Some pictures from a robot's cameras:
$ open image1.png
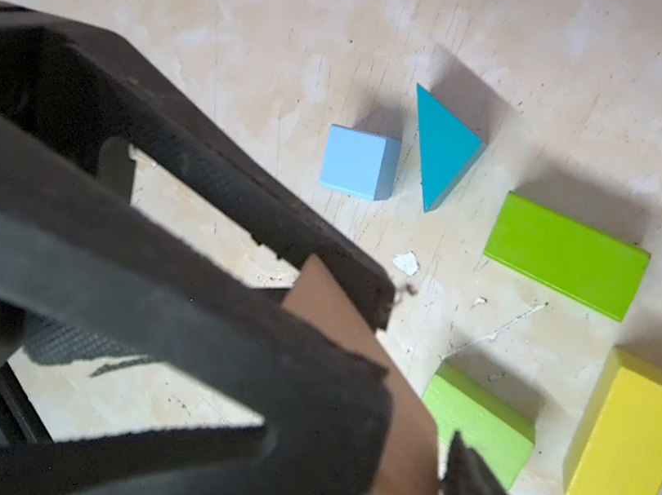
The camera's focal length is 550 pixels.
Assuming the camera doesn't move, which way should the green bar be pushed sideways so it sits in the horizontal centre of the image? left
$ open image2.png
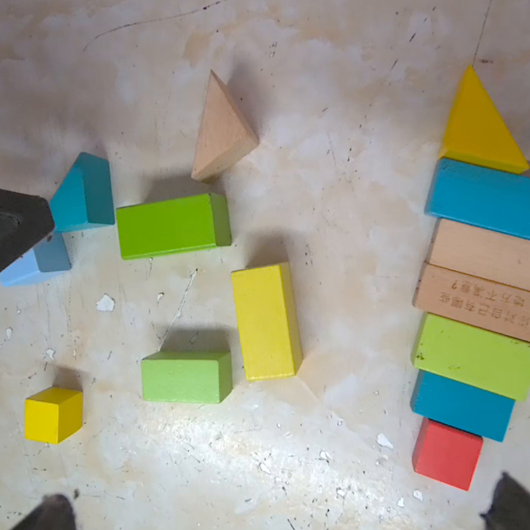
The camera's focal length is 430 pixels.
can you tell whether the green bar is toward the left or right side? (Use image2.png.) left
